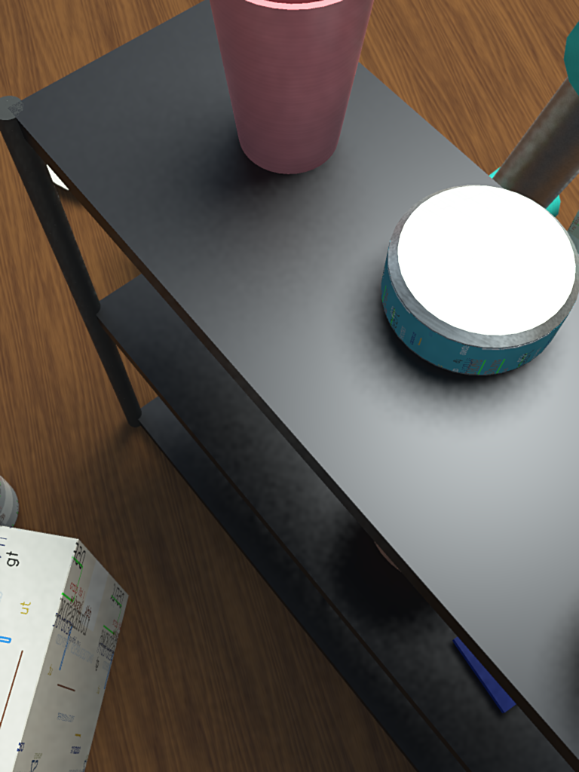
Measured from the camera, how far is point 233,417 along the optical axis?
0.58 metres

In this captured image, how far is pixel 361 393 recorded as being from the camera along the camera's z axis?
1.193ft

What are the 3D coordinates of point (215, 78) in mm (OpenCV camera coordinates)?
(-40, -168, 442)

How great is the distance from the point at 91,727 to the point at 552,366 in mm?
522

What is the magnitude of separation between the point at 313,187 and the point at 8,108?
0.555ft

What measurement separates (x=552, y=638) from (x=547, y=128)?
1.337 ft

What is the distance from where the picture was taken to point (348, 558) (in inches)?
21.32

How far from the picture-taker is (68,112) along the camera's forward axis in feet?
1.41

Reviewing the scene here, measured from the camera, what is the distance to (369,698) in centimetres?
70.0

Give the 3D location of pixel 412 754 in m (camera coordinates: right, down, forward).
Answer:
(0.103, 0.310, 0.682)

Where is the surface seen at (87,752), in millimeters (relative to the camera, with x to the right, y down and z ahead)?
(-171, 310, 685)

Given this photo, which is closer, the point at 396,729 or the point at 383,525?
the point at 383,525

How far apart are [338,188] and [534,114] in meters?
0.69

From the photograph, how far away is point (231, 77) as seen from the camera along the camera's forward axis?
1.208 feet

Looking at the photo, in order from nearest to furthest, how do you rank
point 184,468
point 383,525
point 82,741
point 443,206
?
point 383,525 → point 443,206 → point 82,741 → point 184,468

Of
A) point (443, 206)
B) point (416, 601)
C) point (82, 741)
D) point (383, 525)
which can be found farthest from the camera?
point (82, 741)

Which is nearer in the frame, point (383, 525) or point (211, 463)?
point (383, 525)

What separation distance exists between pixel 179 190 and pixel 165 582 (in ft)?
1.48

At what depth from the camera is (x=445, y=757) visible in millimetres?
681

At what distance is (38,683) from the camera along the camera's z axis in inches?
20.59

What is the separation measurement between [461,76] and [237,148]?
708 mm

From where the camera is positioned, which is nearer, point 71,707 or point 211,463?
point 71,707

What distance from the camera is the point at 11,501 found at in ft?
2.49
